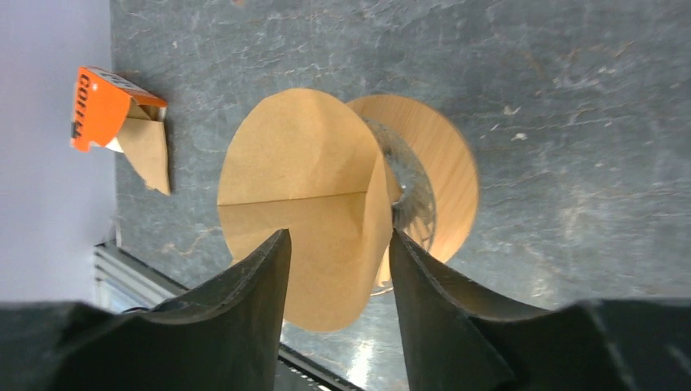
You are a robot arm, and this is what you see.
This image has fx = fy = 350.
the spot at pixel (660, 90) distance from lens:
26.1 centimetres
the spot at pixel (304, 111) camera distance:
17.4 centimetres
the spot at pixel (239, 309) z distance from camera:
7.5 centimetres
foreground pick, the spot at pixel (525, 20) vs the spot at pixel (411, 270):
The spot at pixel (411, 270)
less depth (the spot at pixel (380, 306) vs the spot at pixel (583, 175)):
The spot at pixel (583, 175)
